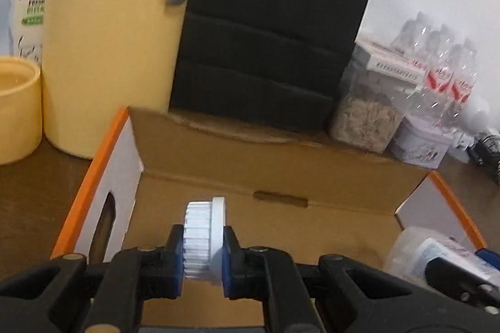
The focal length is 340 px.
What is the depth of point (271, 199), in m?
0.33
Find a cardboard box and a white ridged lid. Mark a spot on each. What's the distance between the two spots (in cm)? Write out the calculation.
Cardboard box: at (310, 198), depth ≈ 33.5 cm
White ridged lid: at (204, 216), depth ≈ 13.3 cm
Gap in the image plane ≈ 11.2 cm
Depth gap = 33.5 - 13.3 = 20.2 cm
Distance = √(gap in the image plane² + depth gap²) = √(11.2² + 20.2²) = 23.1 cm
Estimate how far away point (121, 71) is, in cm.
28.5
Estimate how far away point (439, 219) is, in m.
0.28
